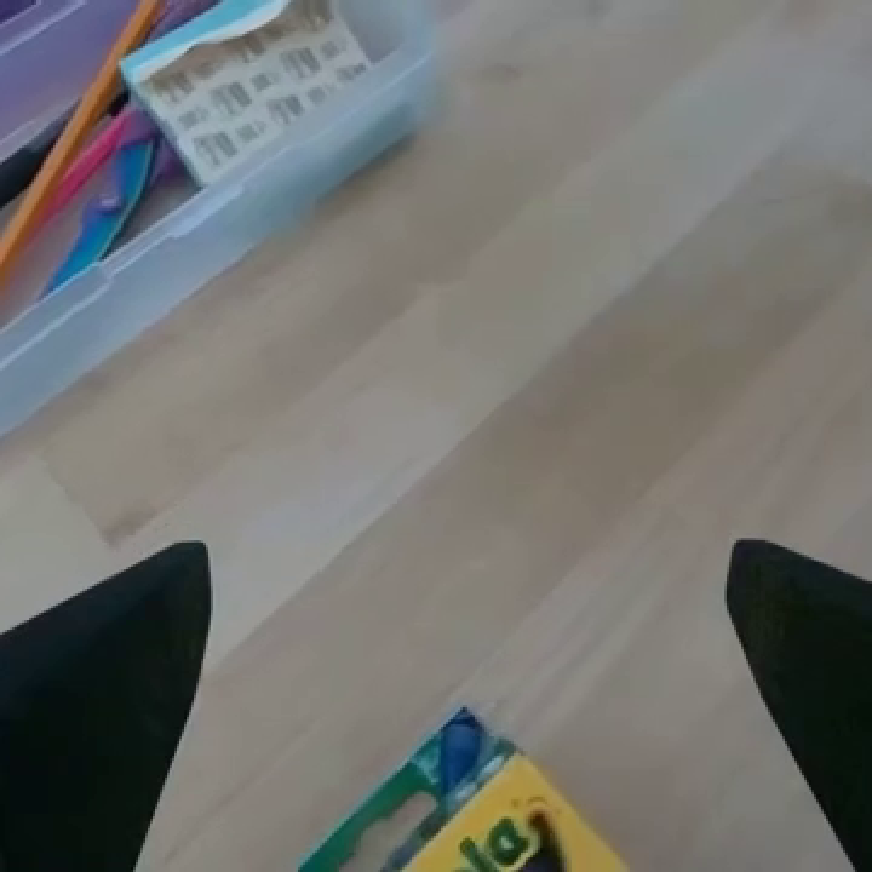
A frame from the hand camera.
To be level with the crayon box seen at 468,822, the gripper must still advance 0.024 meters.
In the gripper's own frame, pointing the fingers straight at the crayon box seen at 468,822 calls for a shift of 0.003 meters to the right and 0.069 meters down.
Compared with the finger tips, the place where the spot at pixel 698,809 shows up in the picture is lower.
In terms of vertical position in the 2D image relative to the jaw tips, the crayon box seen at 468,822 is further down.
